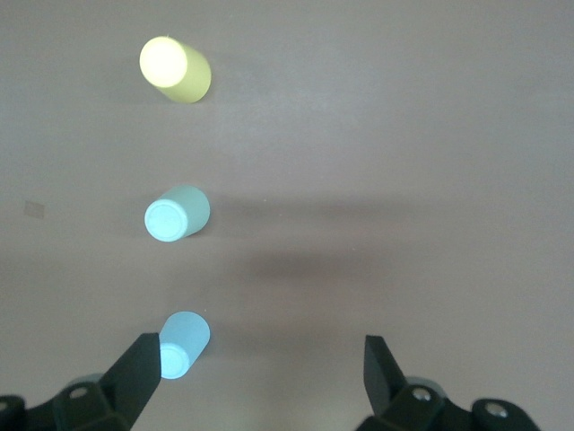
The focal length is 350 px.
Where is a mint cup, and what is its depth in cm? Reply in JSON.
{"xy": [180, 213], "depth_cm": 43.9}
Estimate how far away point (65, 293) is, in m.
0.552
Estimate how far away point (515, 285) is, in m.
0.541
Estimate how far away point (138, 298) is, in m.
0.553
